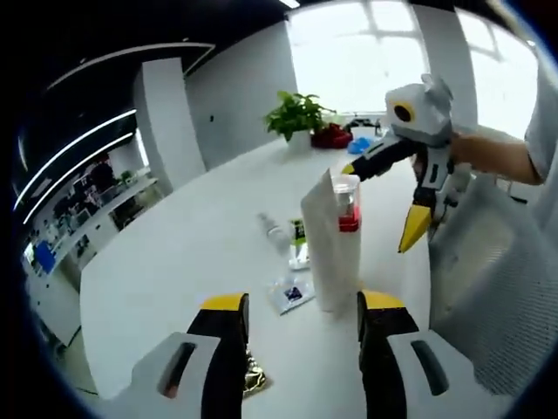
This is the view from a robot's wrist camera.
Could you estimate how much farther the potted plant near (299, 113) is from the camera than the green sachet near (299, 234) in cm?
Roughly 51.6 centimeters.

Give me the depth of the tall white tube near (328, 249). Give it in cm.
Roughly 14.4 centimeters.

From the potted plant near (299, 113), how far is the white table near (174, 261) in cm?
Roughly 89.8 centimeters.

